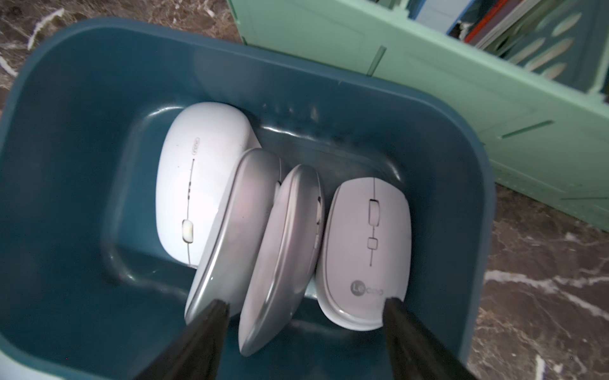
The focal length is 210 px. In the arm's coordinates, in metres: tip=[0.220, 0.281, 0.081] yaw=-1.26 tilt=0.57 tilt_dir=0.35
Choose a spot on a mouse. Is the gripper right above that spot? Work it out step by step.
Mouse: pixel (362, 272)
Where the gripper would land: (304, 288)
Error right in the picture ≈ 0.037 m
Error up in the picture ≈ 0.007 m
Picture right, in the arm's axes = (cos(yaw), sin(yaw)) = (cos(-1.26), sin(-1.26)) = (0.306, -0.952)
Picture up, in the arm's axes = (-sin(yaw), cos(yaw)) = (0.952, 0.306)
Move = error right * picture right + error up * picture up = 0.037 * (0.306, -0.952) + 0.007 * (0.952, 0.306) = (0.018, -0.033) m
Goal = tip + move = (0.220, 0.281) + (0.018, -0.033) = (0.238, 0.248) m
Distance to move = sqrt(0.018^2 + (-0.033)^2) = 0.038 m
Lined up (within 0.02 m)? 0.038 >= 0.02, so no
